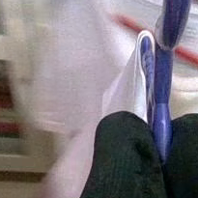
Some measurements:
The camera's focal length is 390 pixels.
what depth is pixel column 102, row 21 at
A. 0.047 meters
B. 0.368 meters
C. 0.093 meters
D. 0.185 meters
B

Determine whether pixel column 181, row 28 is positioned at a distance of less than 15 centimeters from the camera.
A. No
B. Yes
B

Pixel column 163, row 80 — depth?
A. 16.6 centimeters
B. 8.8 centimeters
B

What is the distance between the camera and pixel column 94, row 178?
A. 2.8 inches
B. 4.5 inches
A

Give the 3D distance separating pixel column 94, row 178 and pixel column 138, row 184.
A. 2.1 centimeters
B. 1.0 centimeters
B

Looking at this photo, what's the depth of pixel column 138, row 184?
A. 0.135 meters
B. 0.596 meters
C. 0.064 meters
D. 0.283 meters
C

